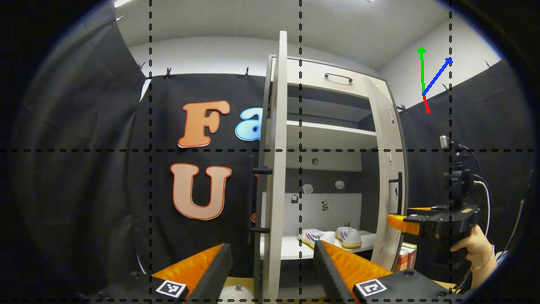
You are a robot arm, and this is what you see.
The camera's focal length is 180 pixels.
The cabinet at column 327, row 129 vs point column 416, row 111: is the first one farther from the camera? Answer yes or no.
no

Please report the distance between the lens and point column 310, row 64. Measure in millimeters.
566 mm

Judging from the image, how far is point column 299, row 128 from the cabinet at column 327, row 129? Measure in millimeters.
94 mm

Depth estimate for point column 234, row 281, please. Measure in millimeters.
578 mm

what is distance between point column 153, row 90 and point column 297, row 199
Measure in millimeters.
1026 mm

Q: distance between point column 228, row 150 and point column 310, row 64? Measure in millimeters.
533 mm

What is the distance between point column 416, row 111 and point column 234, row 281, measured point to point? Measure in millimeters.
1823 mm

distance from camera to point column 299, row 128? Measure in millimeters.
551 mm

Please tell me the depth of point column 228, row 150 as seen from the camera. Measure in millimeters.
770 mm

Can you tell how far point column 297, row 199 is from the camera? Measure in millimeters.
735 mm

